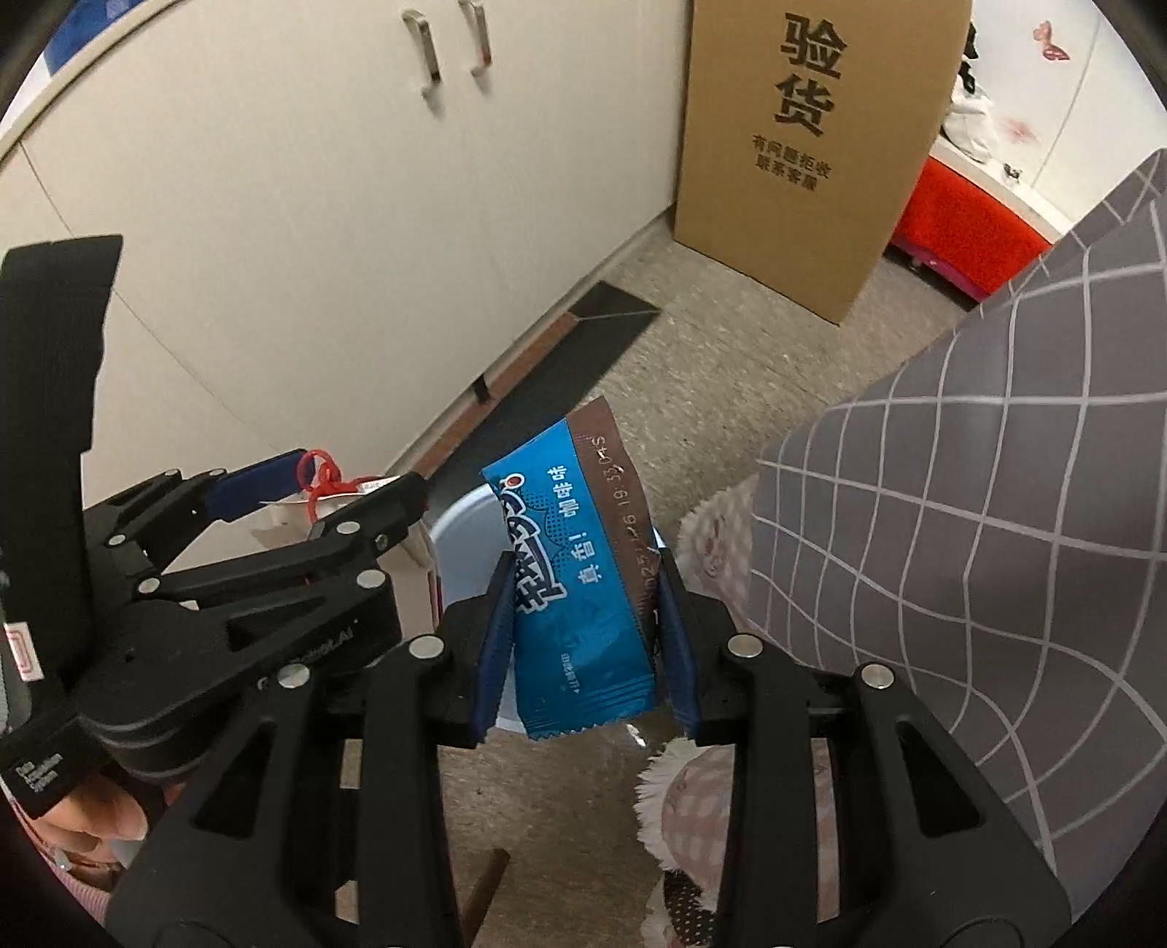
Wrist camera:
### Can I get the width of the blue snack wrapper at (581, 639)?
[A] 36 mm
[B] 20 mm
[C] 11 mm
[A] 36 mm

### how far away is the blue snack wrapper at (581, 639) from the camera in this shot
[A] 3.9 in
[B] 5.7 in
[A] 3.9 in

